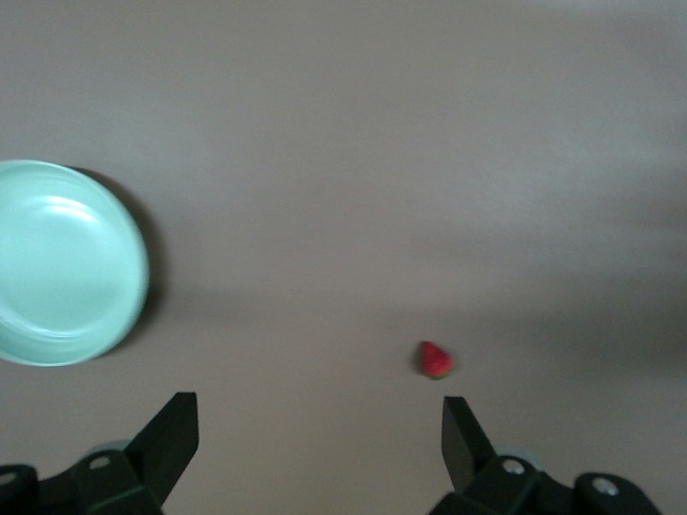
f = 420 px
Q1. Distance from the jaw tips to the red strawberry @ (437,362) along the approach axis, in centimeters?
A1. Something like 25.8 cm.

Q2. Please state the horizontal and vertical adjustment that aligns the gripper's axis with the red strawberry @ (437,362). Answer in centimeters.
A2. It's 10.3 cm to the right and 6.3 cm down.

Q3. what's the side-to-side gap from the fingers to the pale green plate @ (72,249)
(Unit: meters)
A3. From here, 0.265 m to the left.

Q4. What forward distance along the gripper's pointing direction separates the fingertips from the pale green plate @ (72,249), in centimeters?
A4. 25.4 cm in the pointing direction.

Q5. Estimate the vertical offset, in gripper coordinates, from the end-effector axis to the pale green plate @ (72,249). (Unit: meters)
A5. Move 0.053 m up.

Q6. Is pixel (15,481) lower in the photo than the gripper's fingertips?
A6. Yes.

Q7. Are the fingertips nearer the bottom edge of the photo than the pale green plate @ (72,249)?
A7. Yes.

